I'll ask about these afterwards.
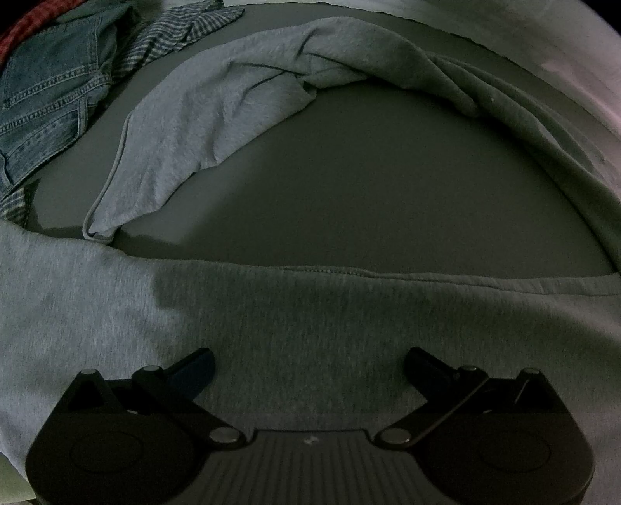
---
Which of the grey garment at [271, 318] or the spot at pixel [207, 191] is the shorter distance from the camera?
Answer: grey garment at [271, 318]
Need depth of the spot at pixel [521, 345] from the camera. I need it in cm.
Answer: 13.0
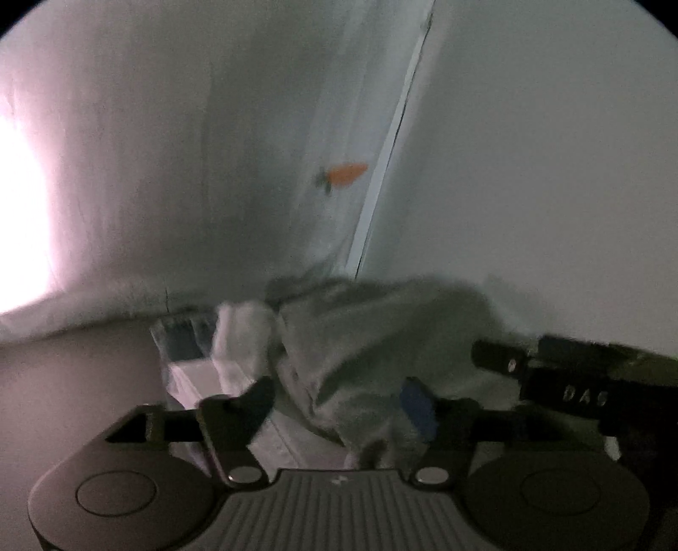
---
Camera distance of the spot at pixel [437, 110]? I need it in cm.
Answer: 36.7
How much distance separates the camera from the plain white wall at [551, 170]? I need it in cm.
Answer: 27.1
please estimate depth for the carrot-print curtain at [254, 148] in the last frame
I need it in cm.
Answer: 30.9
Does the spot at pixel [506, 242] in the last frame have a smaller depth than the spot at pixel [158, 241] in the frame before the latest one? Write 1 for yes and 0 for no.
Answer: 0
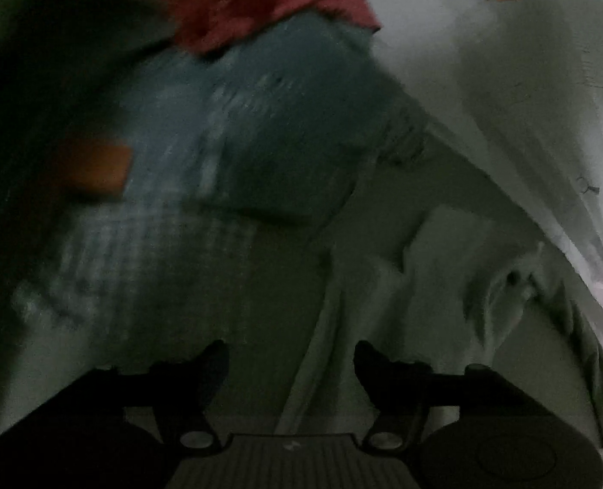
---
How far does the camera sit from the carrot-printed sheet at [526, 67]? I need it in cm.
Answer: 37.8
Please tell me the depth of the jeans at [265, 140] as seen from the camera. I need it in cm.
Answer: 24.3
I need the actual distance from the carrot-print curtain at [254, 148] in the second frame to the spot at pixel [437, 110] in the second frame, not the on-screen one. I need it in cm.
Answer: 24.9
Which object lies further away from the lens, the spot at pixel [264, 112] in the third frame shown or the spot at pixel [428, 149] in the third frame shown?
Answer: spot at pixel [428, 149] in the third frame shown
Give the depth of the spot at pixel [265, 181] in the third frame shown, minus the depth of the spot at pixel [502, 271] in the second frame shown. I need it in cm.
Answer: -9.8
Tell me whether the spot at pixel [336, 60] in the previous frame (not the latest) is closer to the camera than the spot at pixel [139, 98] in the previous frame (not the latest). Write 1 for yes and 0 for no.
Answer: 0
